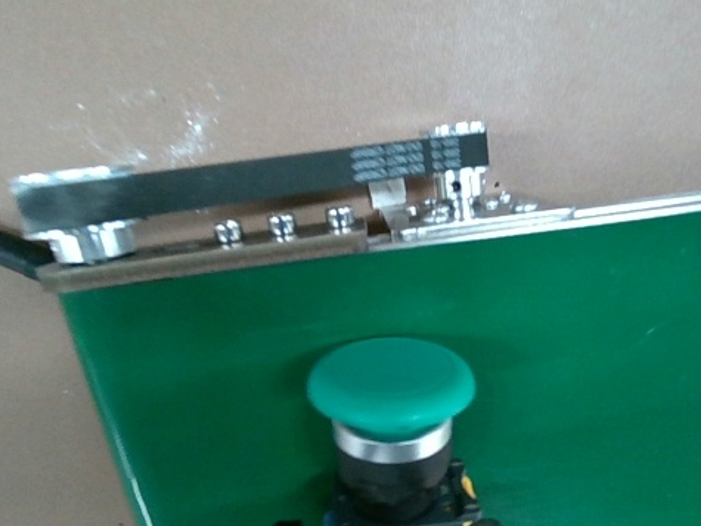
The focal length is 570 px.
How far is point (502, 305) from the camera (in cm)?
15.4
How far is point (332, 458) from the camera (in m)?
0.162
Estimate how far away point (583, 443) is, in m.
0.170
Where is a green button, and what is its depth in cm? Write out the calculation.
Pixel: (391, 387)
Edge pixels: (307, 389), (474, 389)
Span in the image = 474 - 307 = 167 px
True span ≈ 3.9 cm
Depth = focal length × true span / span in the image = 570 × 3.9 / 167 = 13.3 cm
